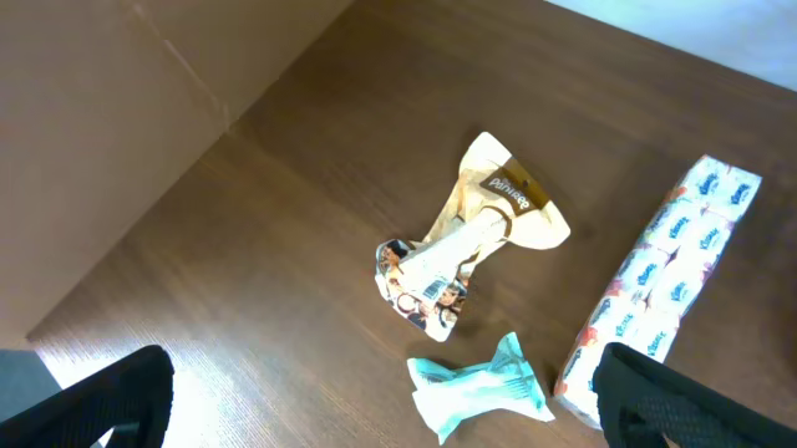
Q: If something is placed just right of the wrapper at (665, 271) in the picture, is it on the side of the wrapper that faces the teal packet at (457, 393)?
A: no
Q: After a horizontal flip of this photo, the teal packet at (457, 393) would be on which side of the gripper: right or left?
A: left
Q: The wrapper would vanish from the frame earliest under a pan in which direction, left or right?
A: left
